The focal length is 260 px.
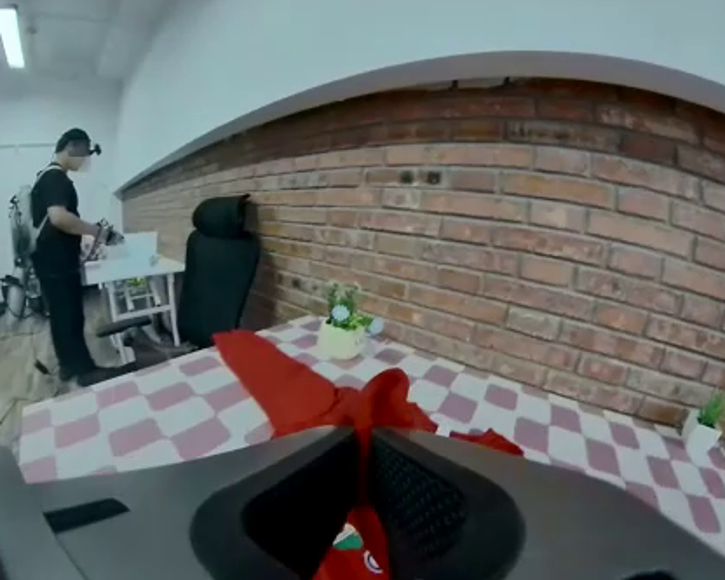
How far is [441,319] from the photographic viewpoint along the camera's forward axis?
0.633 metres

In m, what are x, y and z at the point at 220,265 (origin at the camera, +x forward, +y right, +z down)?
(0.960, -0.555, -0.098)

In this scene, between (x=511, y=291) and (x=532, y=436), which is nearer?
(x=532, y=436)

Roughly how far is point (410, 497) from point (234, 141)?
1.358 m

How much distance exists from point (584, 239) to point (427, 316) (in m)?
0.396

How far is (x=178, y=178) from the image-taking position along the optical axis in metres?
1.473

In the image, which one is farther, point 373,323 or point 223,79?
point 223,79

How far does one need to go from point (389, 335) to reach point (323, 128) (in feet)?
2.192

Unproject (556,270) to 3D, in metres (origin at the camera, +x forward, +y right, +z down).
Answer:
(0.469, 0.401, -0.042)

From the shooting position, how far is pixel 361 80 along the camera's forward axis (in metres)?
0.535

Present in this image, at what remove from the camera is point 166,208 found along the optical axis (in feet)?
5.488

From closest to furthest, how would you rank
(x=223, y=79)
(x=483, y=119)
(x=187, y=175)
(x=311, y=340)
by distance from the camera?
1. (x=483, y=119)
2. (x=311, y=340)
3. (x=223, y=79)
4. (x=187, y=175)

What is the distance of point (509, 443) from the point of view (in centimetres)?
33.5

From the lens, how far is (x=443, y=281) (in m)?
0.617

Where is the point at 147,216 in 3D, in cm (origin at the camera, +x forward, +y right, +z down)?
(205.9, -203.3, -70.5)

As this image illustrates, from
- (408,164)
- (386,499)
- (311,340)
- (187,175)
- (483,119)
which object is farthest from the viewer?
(187,175)

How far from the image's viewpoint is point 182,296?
3.502 ft

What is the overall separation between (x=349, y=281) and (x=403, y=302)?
0.602ft

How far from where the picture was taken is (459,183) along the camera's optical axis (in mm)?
560

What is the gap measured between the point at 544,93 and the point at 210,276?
3.945ft

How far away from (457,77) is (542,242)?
1.307 feet

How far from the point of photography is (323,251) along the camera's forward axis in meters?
0.823

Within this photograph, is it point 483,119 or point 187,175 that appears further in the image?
point 187,175
